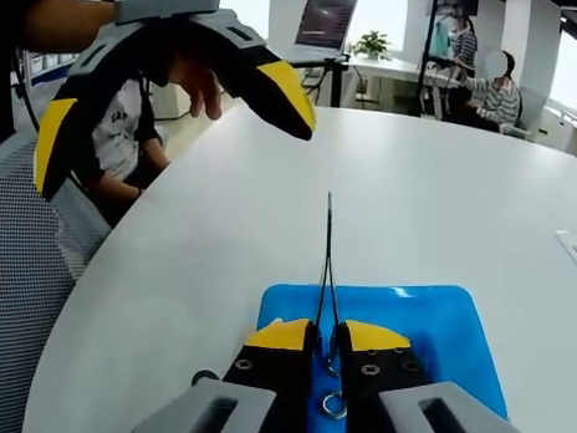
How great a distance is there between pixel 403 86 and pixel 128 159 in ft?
8.178

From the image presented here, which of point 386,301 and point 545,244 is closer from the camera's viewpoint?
point 386,301

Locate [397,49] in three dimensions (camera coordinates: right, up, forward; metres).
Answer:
(1.576, 2.574, 3.177)

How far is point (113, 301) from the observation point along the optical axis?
0.610 feet

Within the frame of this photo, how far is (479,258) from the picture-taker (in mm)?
212

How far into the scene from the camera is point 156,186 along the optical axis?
330 mm

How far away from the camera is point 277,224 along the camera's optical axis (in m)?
0.265

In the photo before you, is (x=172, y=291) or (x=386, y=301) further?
(x=172, y=291)

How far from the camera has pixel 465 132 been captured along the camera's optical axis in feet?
1.712

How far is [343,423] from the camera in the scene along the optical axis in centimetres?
11.6

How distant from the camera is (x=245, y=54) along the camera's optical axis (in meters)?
0.125

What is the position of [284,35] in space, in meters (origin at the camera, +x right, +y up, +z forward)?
(-0.176, 2.804, 3.415)

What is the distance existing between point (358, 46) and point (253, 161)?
115.77 inches

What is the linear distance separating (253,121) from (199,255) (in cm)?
37.4

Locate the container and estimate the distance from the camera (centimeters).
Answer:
(442, 327), 13.8 centimeters

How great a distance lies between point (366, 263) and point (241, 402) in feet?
0.615

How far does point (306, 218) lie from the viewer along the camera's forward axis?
0.894 ft

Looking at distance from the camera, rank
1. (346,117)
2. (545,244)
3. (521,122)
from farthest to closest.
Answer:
1. (521,122)
2. (346,117)
3. (545,244)
